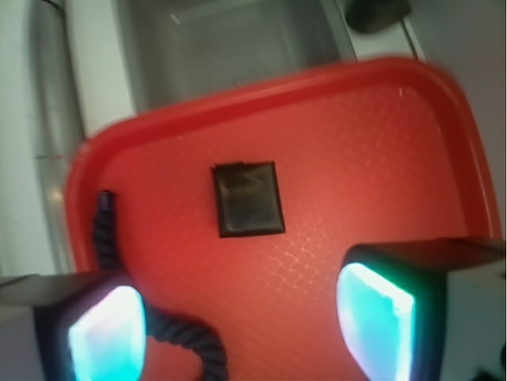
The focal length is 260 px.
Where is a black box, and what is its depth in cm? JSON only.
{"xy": [248, 198], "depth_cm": 17.4}
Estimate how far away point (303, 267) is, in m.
0.187
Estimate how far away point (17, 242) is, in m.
0.198
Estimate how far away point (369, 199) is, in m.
0.189
